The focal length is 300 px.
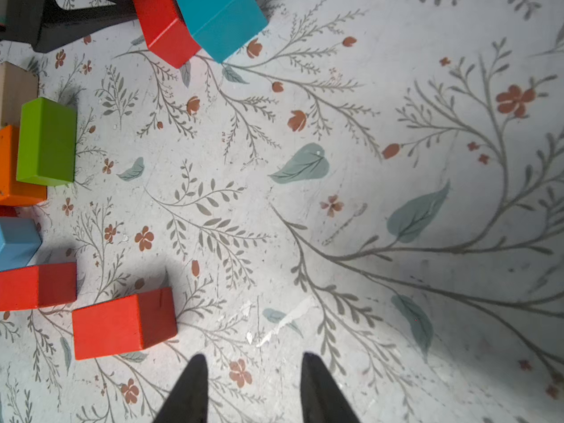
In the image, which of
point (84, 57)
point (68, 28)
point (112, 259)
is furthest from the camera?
point (84, 57)

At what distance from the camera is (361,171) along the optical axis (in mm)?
156

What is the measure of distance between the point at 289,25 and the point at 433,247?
139mm

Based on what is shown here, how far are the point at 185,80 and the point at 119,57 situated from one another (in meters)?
0.08

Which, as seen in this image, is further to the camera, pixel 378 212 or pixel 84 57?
pixel 84 57

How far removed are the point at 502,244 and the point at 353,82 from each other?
3.83 inches

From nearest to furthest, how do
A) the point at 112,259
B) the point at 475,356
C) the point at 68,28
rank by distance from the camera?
the point at 475,356 < the point at 68,28 < the point at 112,259

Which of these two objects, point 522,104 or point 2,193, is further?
point 2,193

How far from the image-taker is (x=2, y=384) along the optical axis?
0.25 metres

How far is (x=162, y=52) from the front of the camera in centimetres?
18.9

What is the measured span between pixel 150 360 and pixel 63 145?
0.17m

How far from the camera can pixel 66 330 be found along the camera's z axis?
22.7cm

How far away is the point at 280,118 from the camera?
0.17m

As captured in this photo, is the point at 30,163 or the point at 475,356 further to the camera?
the point at 30,163

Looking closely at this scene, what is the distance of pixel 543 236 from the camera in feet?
0.42

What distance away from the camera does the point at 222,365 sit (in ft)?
0.57

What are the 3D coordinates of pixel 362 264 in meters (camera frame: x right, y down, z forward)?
(0.039, 0.024, 0.152)

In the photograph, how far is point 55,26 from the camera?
15.4 cm

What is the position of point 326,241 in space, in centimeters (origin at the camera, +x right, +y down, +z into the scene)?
(2.2, 1.4, 15.9)

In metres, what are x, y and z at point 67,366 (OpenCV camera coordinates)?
(-0.167, 0.112, 0.223)

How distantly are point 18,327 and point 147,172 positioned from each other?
0.618 feet

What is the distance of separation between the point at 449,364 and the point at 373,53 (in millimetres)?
141

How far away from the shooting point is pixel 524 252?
0.13 meters
